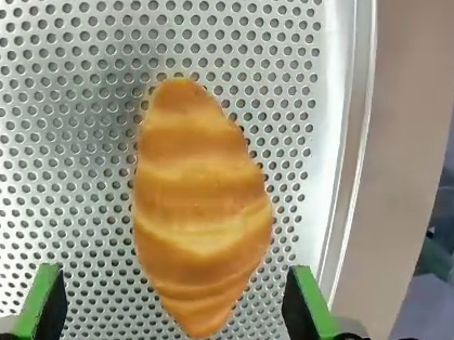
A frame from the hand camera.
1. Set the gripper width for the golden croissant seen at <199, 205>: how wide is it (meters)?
about 0.066 meters
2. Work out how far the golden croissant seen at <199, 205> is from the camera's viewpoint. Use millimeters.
about 163 millimeters
